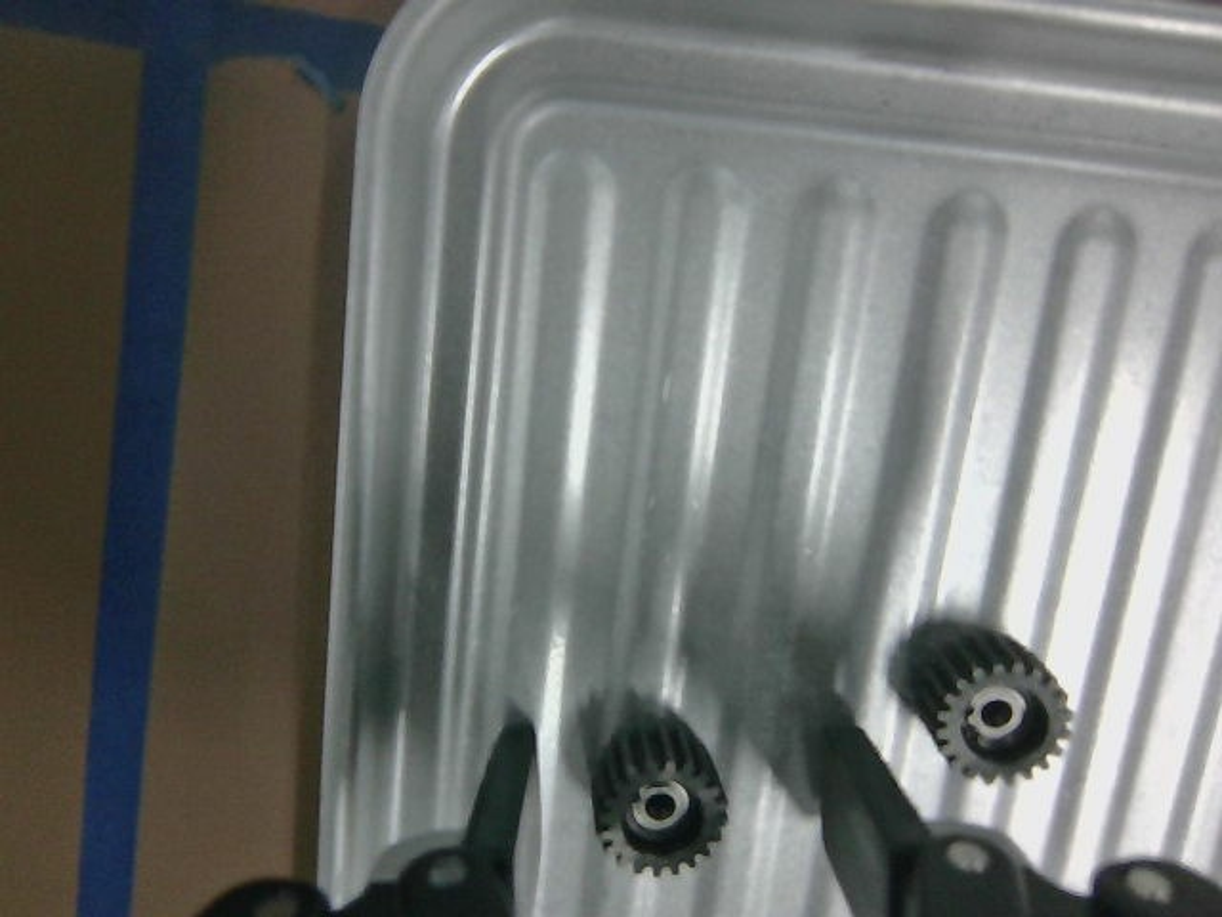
> is the small black bearing gear @ (x=655, y=791) thinner than 40 mm across
(Y/N)
Y
